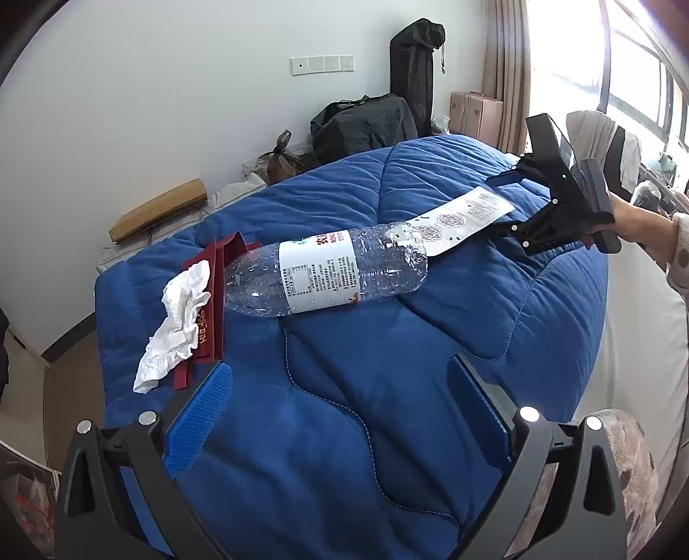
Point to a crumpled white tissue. column 176, row 318
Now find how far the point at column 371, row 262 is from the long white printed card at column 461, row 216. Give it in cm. 16.3 centimetres
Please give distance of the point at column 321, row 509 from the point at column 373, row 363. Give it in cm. 11.2 centimetres
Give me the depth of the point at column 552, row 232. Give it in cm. 20.7 centimetres
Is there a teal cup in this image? no
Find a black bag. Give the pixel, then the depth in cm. column 361, row 124, 95.5 centimetres
